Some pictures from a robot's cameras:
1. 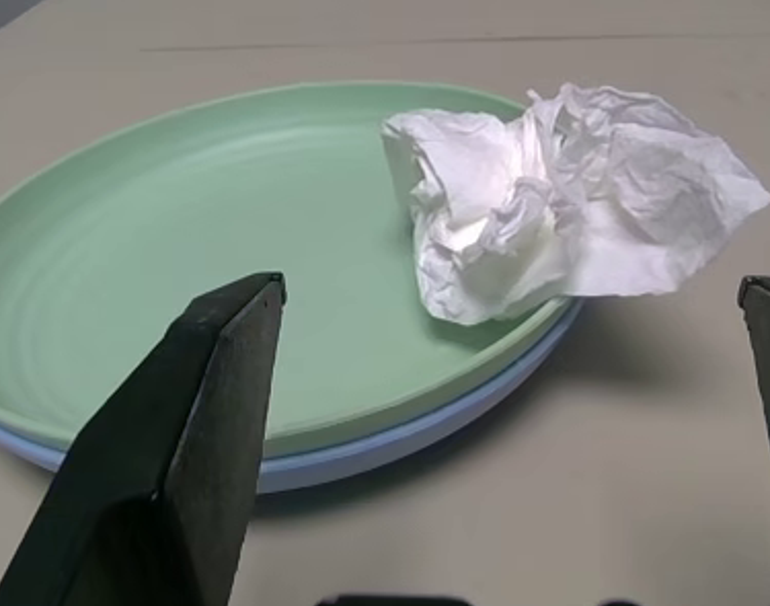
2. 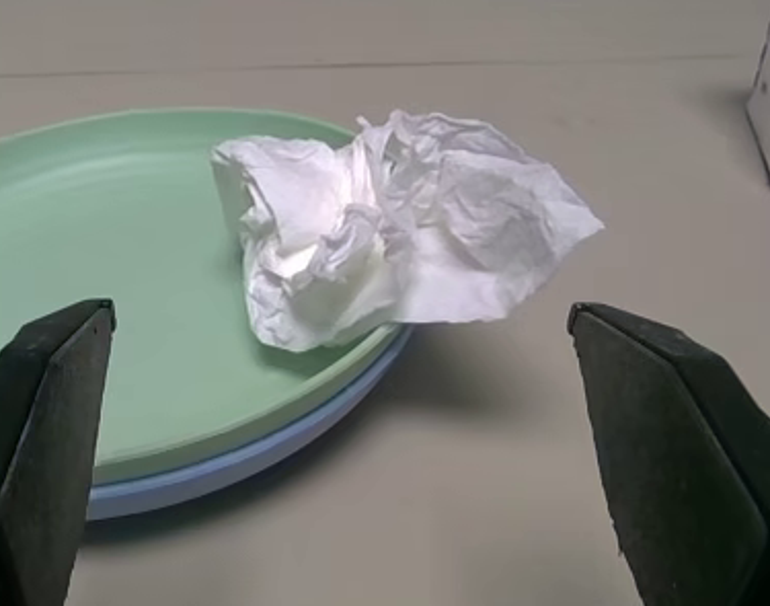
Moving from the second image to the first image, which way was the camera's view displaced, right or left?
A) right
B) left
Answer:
B
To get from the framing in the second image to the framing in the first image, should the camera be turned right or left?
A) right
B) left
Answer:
B
